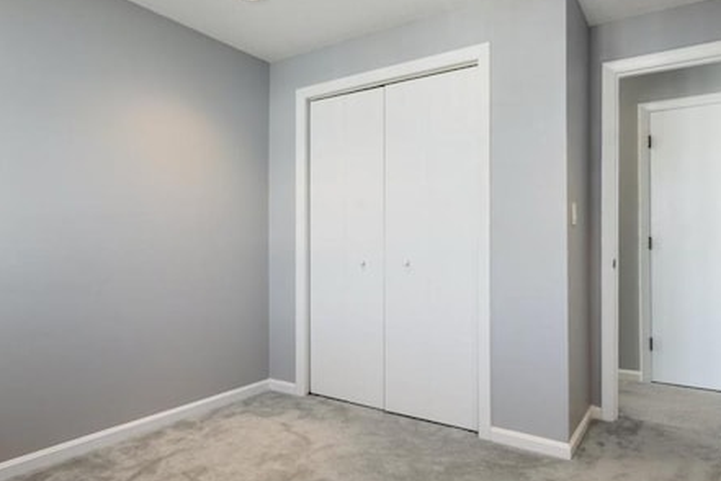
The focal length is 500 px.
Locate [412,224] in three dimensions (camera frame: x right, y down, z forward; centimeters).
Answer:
(31, -9, 295)

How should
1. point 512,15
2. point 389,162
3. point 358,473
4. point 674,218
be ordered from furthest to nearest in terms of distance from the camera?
point 674,218 → point 389,162 → point 512,15 → point 358,473

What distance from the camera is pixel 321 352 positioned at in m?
3.32

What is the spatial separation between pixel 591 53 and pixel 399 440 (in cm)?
242

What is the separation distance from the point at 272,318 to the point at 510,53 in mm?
2199

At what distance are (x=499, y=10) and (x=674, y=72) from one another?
1.86 meters

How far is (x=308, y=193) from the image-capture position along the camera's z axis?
3.39 meters

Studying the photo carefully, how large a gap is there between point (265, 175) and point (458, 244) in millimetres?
1475

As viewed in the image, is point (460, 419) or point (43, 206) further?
point (460, 419)

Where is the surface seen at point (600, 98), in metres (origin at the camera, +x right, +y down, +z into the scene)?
(1.37, -0.80, 2.91)

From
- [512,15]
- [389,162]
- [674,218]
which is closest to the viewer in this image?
[512,15]

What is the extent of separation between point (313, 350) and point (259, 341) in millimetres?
385

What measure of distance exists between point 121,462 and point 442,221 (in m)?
2.01

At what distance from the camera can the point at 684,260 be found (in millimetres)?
3613

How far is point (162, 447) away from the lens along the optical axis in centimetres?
246

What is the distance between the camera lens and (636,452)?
2369 millimetres

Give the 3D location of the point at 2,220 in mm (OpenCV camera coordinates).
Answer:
(-1519, -82, 2152)

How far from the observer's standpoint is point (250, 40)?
319cm

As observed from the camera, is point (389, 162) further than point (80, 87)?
Yes

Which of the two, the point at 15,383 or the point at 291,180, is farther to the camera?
the point at 291,180

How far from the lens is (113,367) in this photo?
256 centimetres

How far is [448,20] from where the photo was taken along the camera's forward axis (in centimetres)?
281

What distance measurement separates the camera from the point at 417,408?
2894mm
